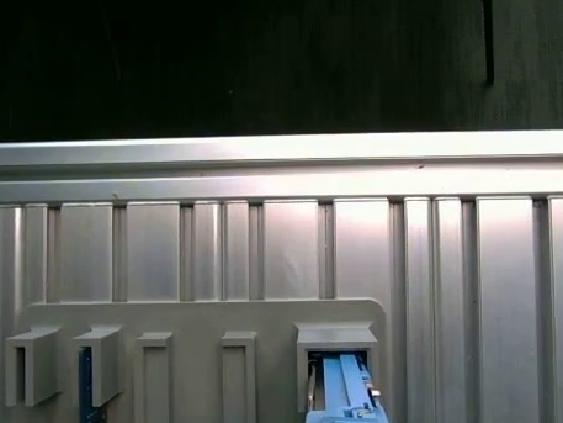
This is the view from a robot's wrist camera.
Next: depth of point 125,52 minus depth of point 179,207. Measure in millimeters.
~789 mm.
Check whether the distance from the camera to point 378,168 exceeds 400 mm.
No.
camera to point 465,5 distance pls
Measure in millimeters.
~1027 mm.
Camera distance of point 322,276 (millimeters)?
~272 mm.
